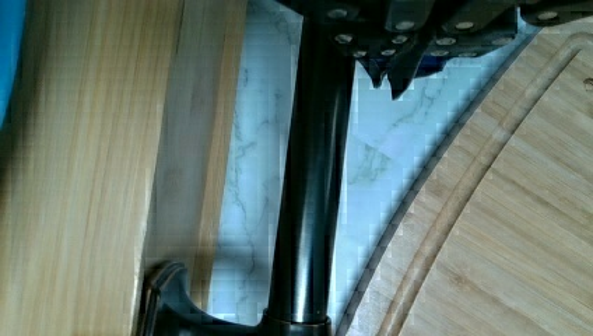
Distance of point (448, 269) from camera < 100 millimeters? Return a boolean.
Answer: false
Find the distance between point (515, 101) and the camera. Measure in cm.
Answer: 23.4 centimeters
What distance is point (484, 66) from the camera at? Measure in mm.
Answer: 239 millimeters
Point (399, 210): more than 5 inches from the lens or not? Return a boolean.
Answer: true
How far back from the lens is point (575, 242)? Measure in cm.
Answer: 23.0 centimeters
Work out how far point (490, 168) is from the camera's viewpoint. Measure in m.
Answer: 0.230 meters
